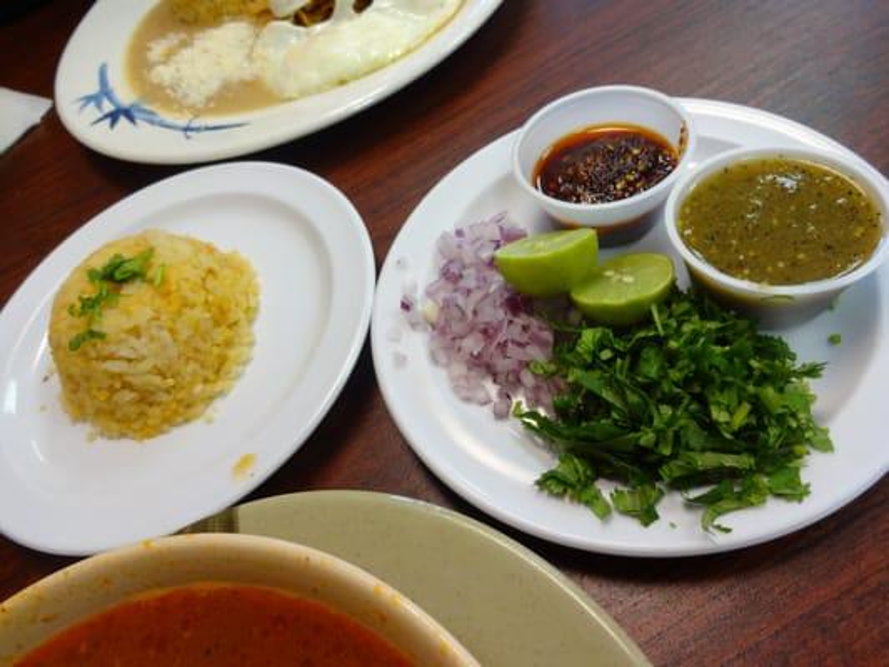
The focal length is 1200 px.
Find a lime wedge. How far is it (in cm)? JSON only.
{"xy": [624, 289], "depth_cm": 45.2}
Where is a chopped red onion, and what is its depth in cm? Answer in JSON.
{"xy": [484, 322], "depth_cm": 47.4}
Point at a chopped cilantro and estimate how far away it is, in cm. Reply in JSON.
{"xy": [678, 412], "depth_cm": 42.2}
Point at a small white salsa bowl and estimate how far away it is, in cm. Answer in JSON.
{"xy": [602, 115], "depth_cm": 51.9}
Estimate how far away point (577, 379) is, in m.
0.44
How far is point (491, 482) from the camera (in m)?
0.43
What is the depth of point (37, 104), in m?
0.71
